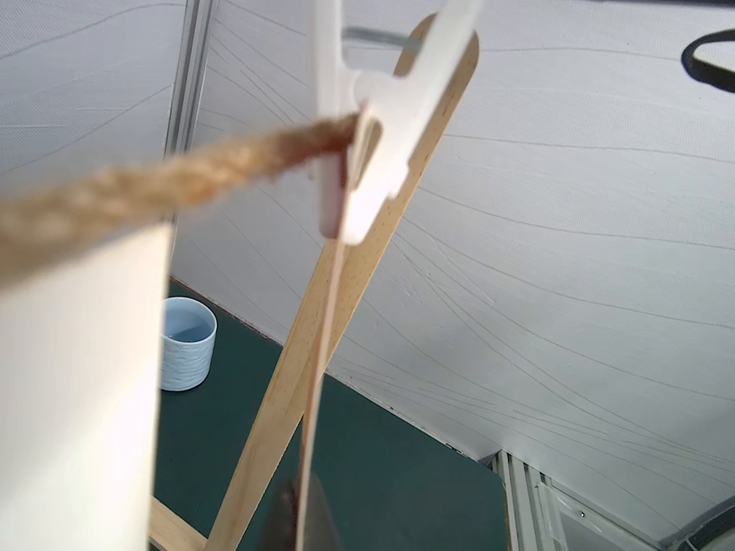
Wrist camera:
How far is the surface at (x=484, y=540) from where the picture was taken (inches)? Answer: 21 in
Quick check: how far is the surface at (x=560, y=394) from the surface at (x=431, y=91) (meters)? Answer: 0.68 m
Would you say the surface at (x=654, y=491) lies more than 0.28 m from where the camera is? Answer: Yes
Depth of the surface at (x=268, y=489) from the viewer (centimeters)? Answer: 44 cm
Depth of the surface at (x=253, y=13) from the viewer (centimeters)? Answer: 55 cm
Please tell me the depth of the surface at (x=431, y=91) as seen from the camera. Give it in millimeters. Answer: 65 mm
